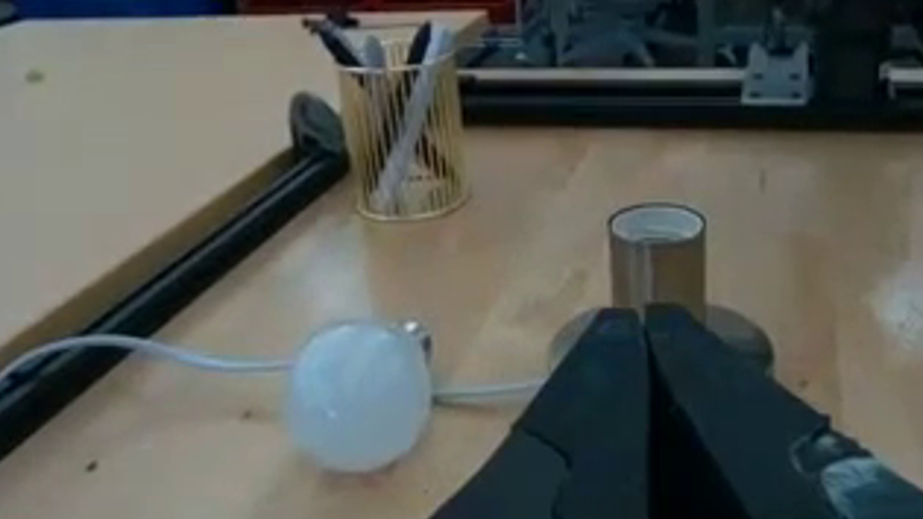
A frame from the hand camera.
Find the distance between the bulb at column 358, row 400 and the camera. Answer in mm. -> From where the picture was taken, the bulb at column 358, row 400 is about 362 mm away.
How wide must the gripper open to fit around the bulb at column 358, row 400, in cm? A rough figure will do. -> The true width of the bulb at column 358, row 400 is 6 cm.
